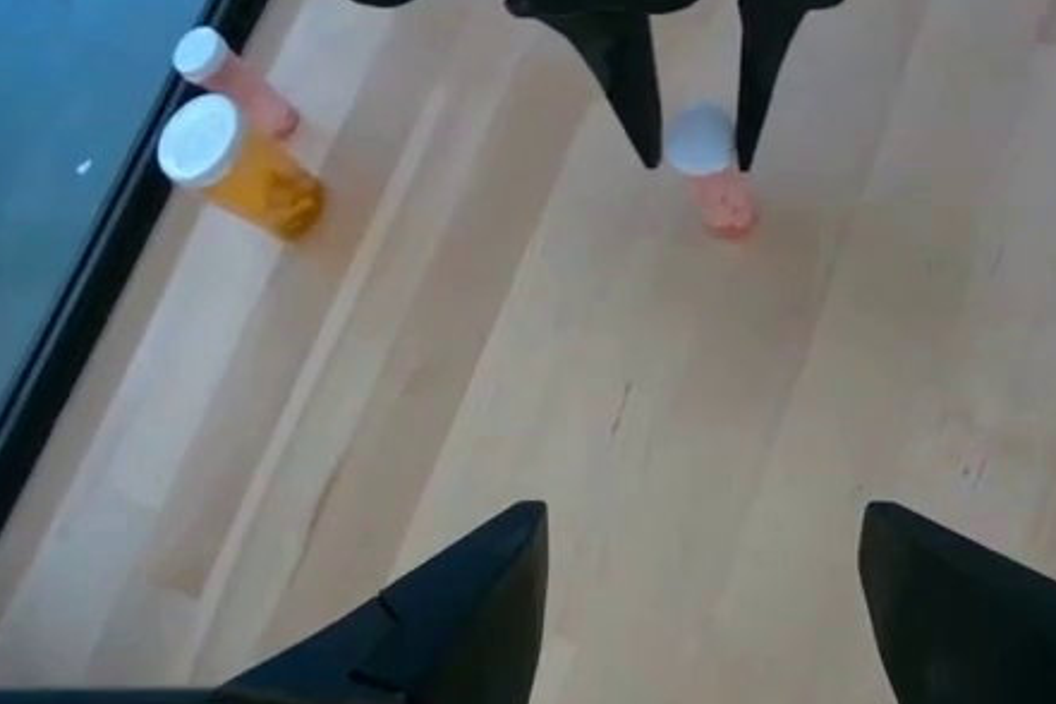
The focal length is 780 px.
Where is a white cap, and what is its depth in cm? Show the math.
Location: (202, 140)
Opposite edges: (168, 175), (236, 108)
Span in pixels = sqrt((236 - 168)**2 + (175 - 108)**2) = 95 px
Physical span ~ 4.4 cm
Depth = focal length * physical span / span in pixels = 780 * 4.4 / 95 = 36.1 cm
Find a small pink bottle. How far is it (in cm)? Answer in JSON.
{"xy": [207, 61], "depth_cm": 37.6}
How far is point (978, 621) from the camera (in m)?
0.076
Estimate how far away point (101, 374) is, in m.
0.428
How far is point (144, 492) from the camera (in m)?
0.396
